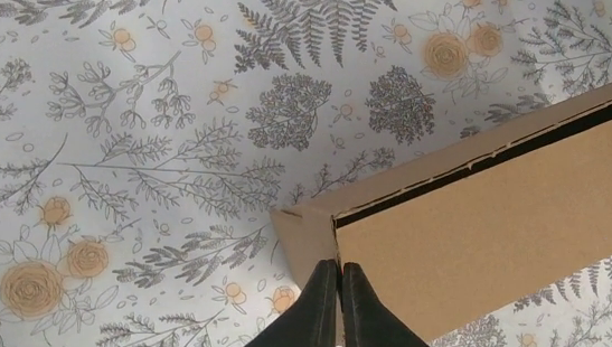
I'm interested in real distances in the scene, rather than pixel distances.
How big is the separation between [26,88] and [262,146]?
6.60 inches

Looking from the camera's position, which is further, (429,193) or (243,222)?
(243,222)

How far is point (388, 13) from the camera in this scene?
15.69 inches

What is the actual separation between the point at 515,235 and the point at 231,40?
266 mm

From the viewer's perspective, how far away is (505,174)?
196mm

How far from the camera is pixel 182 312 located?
35.6 centimetres

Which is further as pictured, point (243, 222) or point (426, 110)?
point (426, 110)

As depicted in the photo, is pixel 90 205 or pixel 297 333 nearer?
pixel 297 333

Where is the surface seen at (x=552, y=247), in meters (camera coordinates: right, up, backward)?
(0.109, -0.033, -0.201)

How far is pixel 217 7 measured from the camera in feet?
1.252

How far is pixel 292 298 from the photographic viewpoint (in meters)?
0.366

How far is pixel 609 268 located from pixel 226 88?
1.196 ft

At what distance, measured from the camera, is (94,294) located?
35.0cm

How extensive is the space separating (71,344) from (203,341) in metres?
0.090

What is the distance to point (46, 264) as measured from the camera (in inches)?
13.73

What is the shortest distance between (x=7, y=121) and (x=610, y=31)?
500 millimetres

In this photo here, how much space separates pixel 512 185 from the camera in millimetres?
197

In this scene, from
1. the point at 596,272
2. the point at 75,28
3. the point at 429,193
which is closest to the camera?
the point at 429,193

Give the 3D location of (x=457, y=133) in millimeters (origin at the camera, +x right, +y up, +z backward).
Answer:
(127, 33, -396)

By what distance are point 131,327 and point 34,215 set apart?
0.339 feet

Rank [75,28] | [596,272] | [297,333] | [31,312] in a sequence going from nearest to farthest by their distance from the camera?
1. [297,333]
2. [31,312]
3. [75,28]
4. [596,272]

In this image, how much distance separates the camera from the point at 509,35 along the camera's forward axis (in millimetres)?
411

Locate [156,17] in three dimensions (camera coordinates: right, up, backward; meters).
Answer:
(-0.110, 0.115, -0.375)
